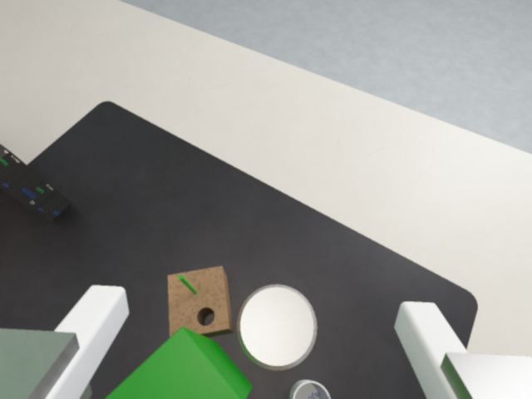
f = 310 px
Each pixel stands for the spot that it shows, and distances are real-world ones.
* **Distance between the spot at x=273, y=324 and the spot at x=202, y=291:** 83 mm
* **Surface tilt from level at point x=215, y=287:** 0°
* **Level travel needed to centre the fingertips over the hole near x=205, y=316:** 64 mm
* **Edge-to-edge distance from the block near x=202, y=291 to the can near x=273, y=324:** 6 mm
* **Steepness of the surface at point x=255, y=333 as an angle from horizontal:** 0°
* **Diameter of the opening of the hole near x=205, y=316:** 18 mm
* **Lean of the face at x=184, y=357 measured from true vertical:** 90°
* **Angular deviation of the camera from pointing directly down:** 28°
